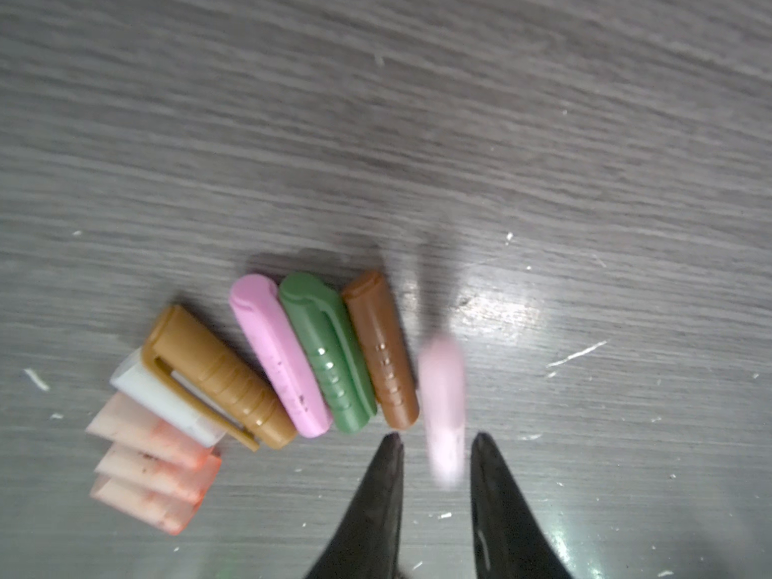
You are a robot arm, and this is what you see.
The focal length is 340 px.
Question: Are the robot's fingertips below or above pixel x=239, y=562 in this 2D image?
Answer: above

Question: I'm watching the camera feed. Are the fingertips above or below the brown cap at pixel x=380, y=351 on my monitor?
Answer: below

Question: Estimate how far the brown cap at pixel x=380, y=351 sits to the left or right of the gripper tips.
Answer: 1.6 cm left

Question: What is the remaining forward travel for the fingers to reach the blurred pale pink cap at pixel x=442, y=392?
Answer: approximately 2.5 cm

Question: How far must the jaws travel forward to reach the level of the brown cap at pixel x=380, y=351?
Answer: approximately 1.8 cm

